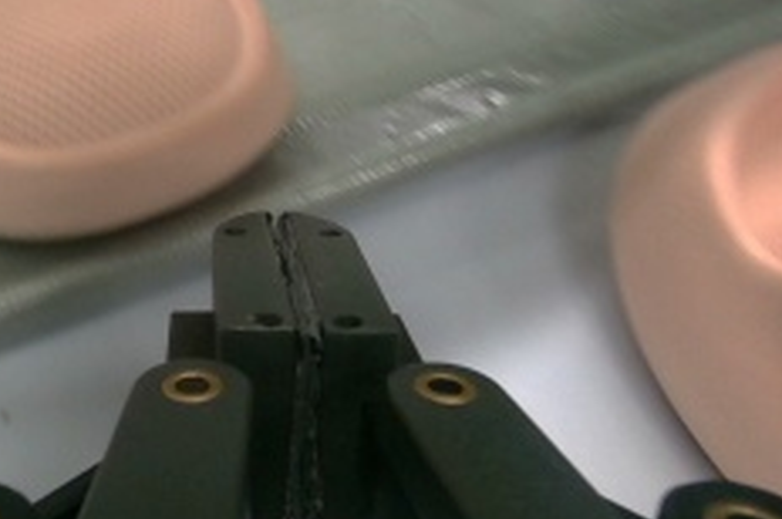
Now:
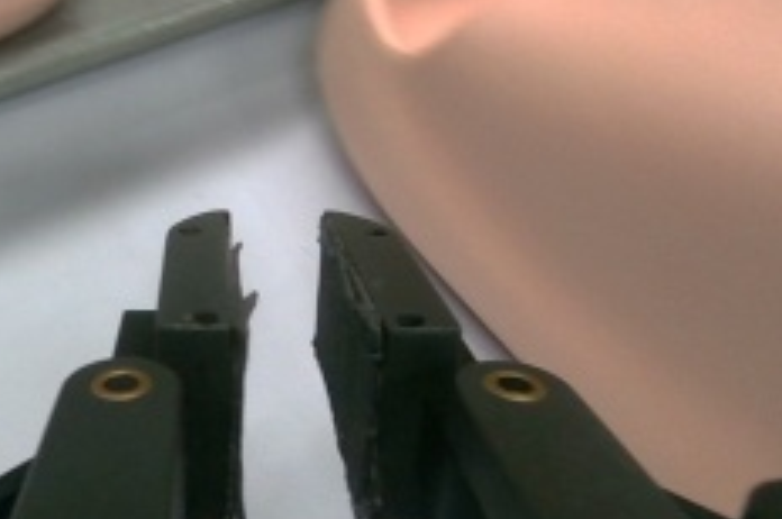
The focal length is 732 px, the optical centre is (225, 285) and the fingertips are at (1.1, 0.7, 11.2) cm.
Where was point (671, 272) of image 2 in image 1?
out of view
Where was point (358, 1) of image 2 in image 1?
[701, 187]
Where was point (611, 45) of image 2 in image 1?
out of view
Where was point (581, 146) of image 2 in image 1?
out of view
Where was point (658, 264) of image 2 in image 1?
out of view
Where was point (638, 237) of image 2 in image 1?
out of view
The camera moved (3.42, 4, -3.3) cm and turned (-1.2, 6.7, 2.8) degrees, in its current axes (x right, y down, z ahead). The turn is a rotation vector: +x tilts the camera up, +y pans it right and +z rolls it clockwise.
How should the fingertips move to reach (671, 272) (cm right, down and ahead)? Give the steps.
Same point in image 1: out of view, so can't triangulate
Depth ≈ 11.8 cm
Right of the camera = (x - centre x) * depth / focal length = (671 - 225) * 11.8 / 732 = 7.2 cm
Down from the camera = (y - centre y) * depth / focal length = (272 - 285) * 11.8 / 732 = -0.2 cm
Offset = (right, down, depth) - fingertips = (7.2, -0.2, 11.8) - (1.1, 0.7, 11.2) = (6.1, -0.9, 0.6) cm
Is that point where the fingertips would close? no
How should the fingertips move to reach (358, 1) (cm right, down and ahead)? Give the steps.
Same point in image 1: (701, 187)
Lens distortion: small
Without the rotation = (701, 187) rotated by (1.2, -6.7, -2.8) degrees = (583, 158)
Disparity in x = 583 - 358 = 225 px
Pixels from centre = 583 - 225 = 358 px
Depth = (focal length * move right - pixels from centre * move ahead) / disparity = (732 * 3.42 - 358 * (-3.3)) / 225 = (2503.44 - (-1181.4)) / 225 = 3684.84 / 225 = 16.4 cm
Right of the camera = (x - centre x) * depth / focal length = (358 - 225) * 16.4 / 732 = 3.0 cm
Down from the camera = (y - centre y) * depth / focal length = (1 - 285) * 16.4 / 732 = -6.4 cm
Offset = (right, down, depth) - fingertips = (3.0, -6.4, 16.4) - (1.1, 0.7, 11.2) = (1.9, -7.1, 5.2) cm
Is that point where the fingertips would close? no
